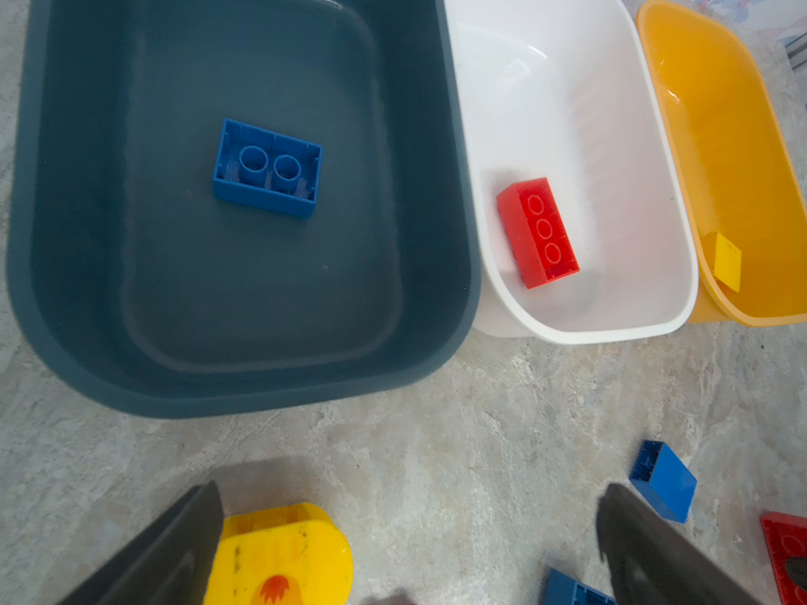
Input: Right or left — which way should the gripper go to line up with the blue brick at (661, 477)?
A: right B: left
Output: A
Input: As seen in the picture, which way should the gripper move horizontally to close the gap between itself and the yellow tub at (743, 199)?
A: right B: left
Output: A
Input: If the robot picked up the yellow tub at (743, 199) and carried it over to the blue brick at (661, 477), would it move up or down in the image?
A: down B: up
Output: A
